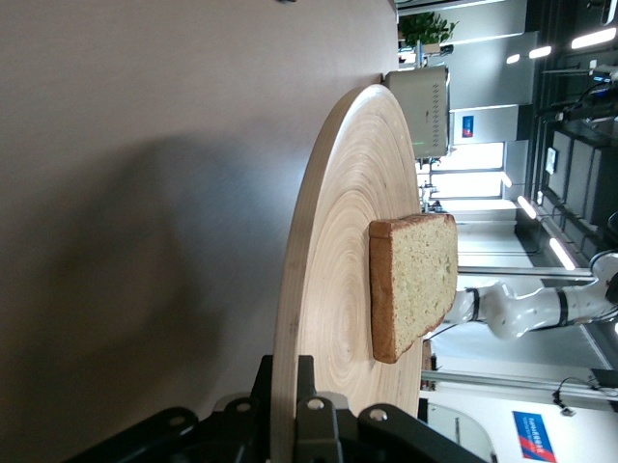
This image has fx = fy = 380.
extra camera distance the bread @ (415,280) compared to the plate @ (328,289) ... 9.5 cm
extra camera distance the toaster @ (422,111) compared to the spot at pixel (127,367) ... 83.2 cm
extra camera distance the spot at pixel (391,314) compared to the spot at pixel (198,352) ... 8.5 cm
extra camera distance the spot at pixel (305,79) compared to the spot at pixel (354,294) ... 12.9 cm
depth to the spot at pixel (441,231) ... 35.7 cm
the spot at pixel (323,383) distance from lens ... 21.9 cm
